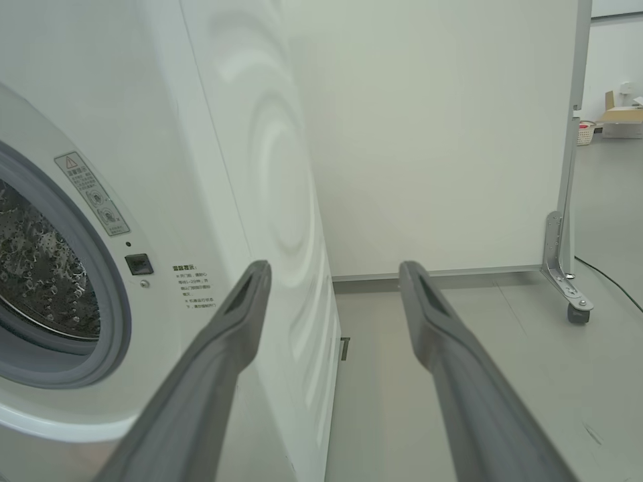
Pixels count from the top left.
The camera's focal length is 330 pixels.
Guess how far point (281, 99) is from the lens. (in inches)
21.0

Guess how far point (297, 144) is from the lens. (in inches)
23.9

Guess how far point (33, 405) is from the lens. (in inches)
17.2

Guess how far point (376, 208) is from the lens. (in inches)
37.1

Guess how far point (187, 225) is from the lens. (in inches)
10.9

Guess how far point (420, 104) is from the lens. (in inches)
32.6

